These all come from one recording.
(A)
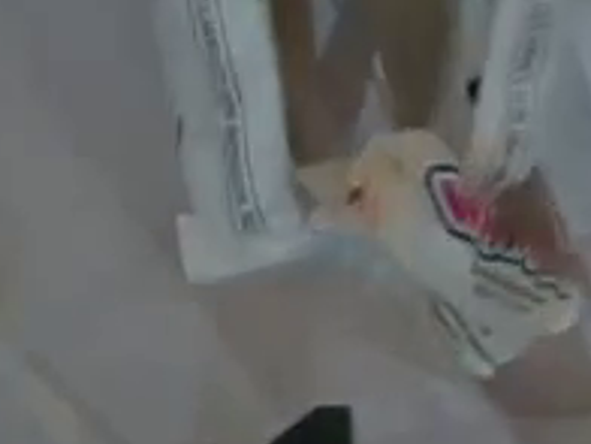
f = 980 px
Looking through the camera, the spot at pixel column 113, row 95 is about 0.188 m away.
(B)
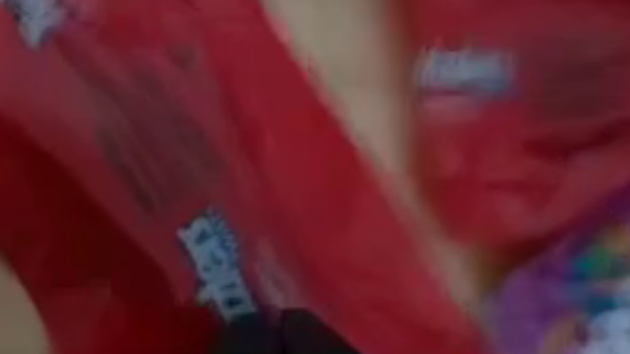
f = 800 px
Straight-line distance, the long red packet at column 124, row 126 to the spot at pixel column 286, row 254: 0.030 m.
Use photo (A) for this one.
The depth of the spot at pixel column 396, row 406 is 0.220 m.
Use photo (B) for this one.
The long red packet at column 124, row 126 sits 0.111 m from the camera.
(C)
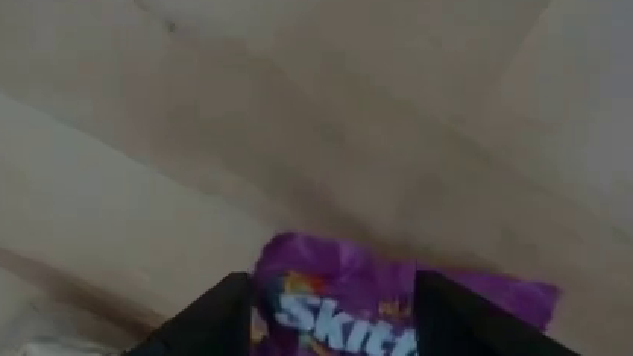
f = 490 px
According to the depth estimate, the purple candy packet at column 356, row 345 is 0.118 m from the camera.
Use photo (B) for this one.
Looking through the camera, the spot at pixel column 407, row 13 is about 0.149 m away.
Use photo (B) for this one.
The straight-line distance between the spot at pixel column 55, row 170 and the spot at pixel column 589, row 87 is 0.102 m.
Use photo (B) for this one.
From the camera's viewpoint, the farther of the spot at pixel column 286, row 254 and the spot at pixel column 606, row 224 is the spot at pixel column 606, row 224.
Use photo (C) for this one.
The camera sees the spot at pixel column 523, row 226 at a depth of 0.122 m.
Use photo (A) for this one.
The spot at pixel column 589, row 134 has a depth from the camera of 0.177 m.
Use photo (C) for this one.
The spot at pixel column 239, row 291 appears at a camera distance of 0.090 m.
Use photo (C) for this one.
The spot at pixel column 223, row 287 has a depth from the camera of 0.092 m.
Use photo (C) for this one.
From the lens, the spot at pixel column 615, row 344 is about 0.134 m away.
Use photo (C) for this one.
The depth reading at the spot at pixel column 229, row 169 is 0.119 m.
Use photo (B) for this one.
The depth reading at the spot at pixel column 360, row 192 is 0.127 m.
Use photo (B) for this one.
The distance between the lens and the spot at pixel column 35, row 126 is 0.105 m.
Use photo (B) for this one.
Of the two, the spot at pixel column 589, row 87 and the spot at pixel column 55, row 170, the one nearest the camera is the spot at pixel column 55, row 170.
